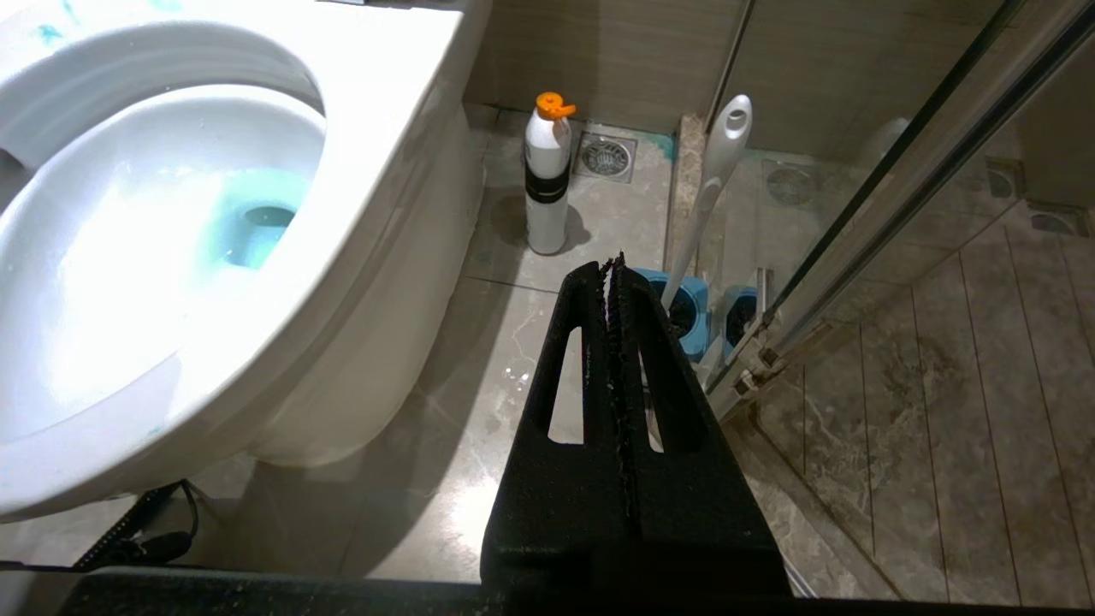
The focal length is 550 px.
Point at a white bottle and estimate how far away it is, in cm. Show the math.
Location: (549, 127)
Endpoints: (525, 171), (569, 174)
Apparent size = sqrt((569 - 525)^2 + (174 - 171)^2) = 44 px
True size ≈ 5.7 cm
Depth = focal length * true size / apparent size = 550 * 5.7 / 44 = 71.2 cm
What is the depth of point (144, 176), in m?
0.541
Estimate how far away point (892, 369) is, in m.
0.780
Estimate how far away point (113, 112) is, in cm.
51.0
